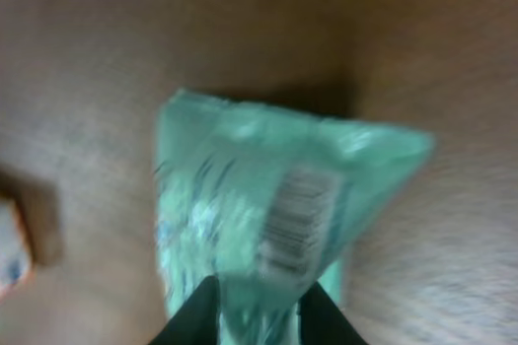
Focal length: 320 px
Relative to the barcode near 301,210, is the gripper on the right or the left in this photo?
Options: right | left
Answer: left
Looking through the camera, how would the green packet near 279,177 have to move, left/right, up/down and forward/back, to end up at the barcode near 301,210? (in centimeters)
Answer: Right 0.5 cm, down 0.8 cm and back 0.4 cm.
